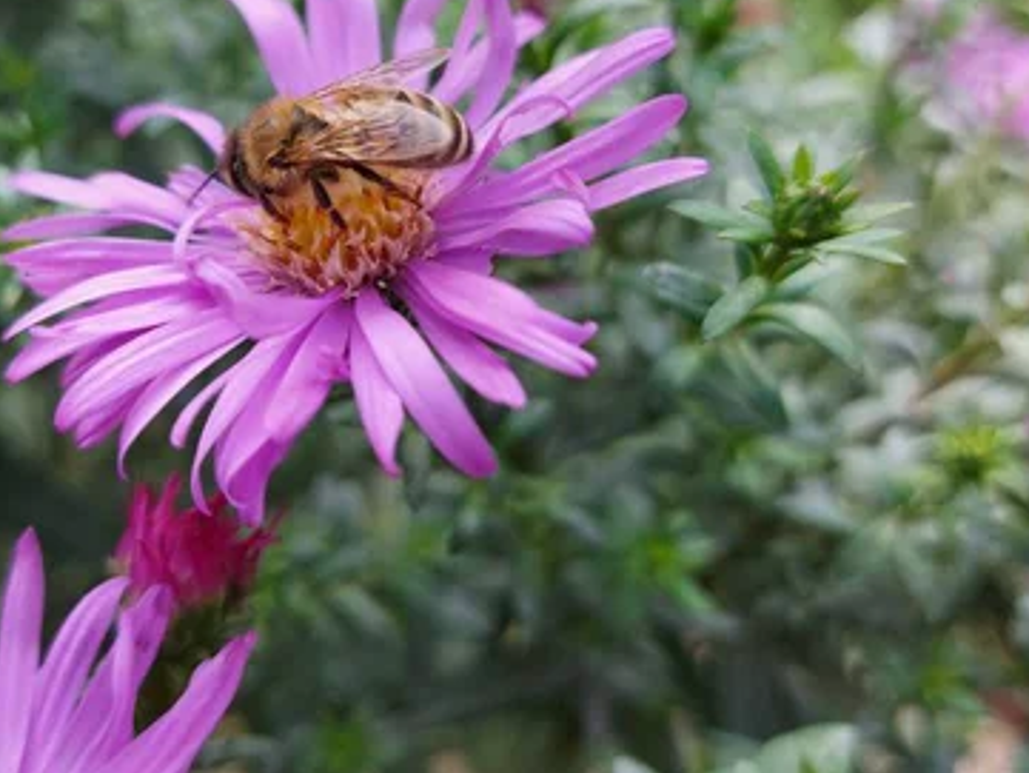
Length of the honey bee at [346, 138]? No need to be exact.
12 millimetres

What depth would a depth sensor at the camera report for the honey bee at [346, 138]? No need to be exact.
129 millimetres

I'd like to know the distance between the honey bee at [346, 138] and the magenta petal at [12, 680]. No need to be exact.
32 millimetres

